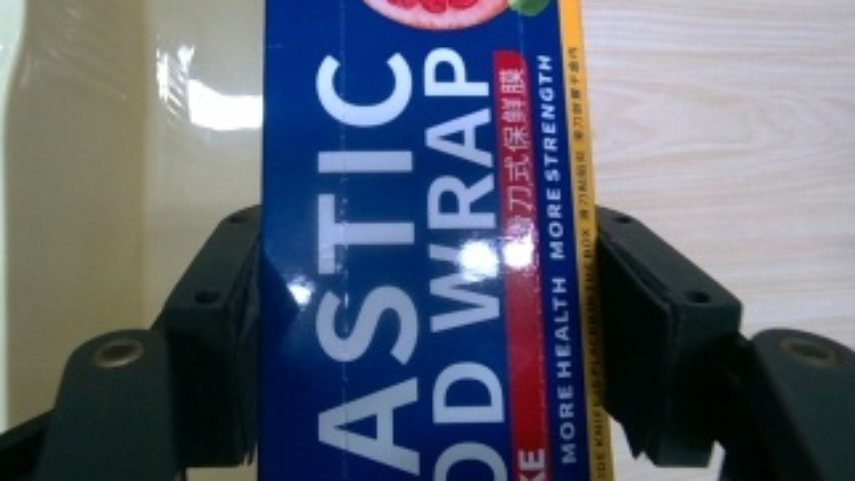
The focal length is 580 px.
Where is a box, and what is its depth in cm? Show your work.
Location: (434, 421)
Edges: (264, 209), (593, 209)
Apparent size = 593 - 264 = 329 px
Actual size: about 5.0 cm
Distance = focal length * actual size / apparent size = 580 * 5.0 / 329 = 8.8 cm
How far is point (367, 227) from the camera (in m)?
0.09
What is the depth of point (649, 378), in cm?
7.7
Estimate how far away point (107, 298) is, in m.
0.26
